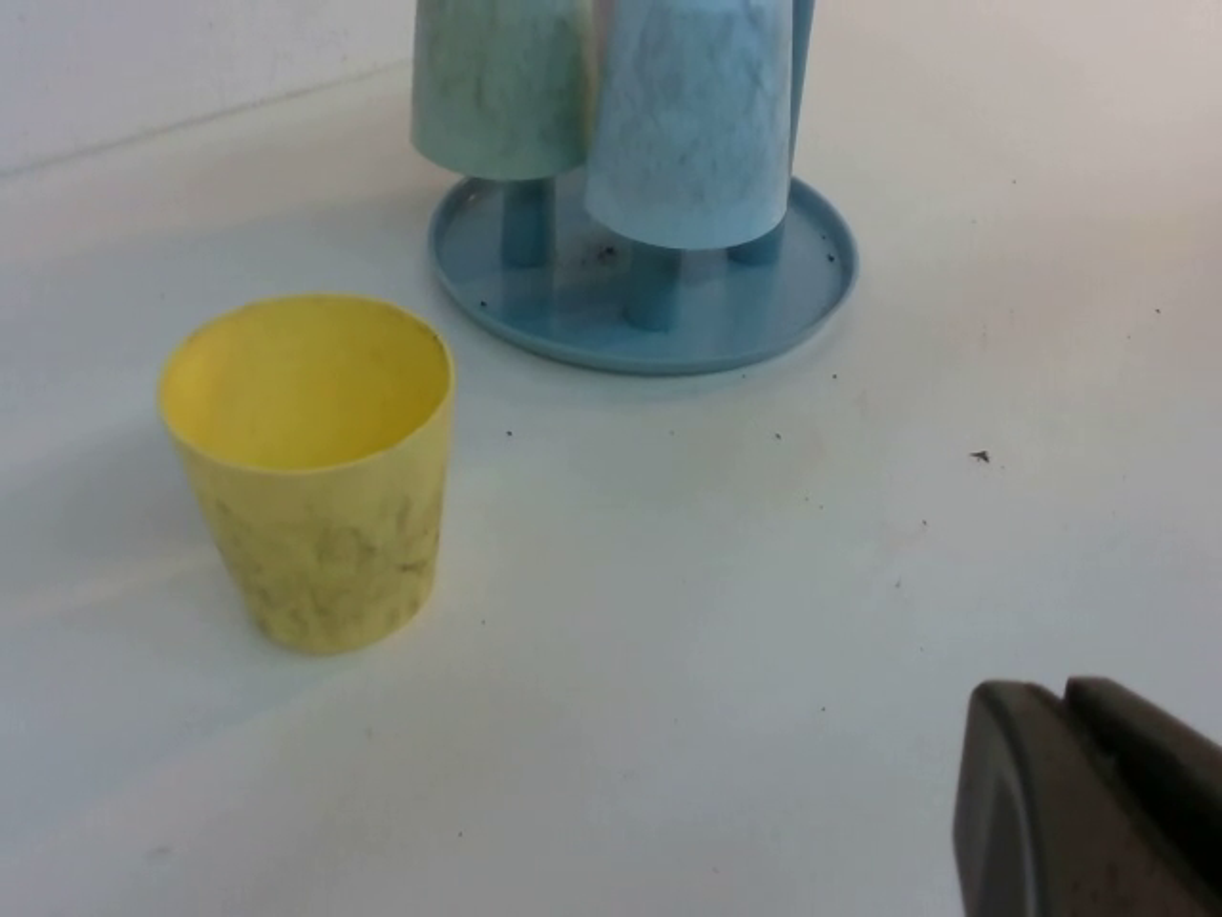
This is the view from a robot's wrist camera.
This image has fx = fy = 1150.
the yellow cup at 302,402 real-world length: 10.0 centimetres
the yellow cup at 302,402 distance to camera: 33.8 centimetres
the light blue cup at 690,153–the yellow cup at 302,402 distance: 15.8 centimetres
